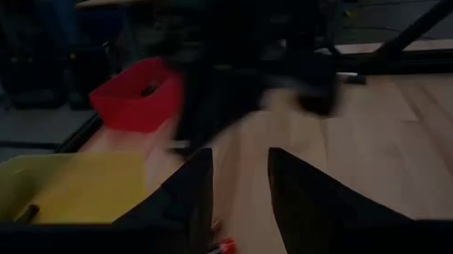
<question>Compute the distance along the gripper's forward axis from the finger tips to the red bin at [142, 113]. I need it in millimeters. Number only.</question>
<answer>355</answer>
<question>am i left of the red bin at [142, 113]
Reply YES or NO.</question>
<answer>NO</answer>
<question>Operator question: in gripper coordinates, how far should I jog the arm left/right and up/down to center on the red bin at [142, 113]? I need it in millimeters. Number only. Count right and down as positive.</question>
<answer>[-132, 114]</answer>
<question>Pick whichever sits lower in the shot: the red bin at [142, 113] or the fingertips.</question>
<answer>the fingertips</answer>
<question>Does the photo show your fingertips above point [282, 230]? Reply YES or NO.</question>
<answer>YES</answer>
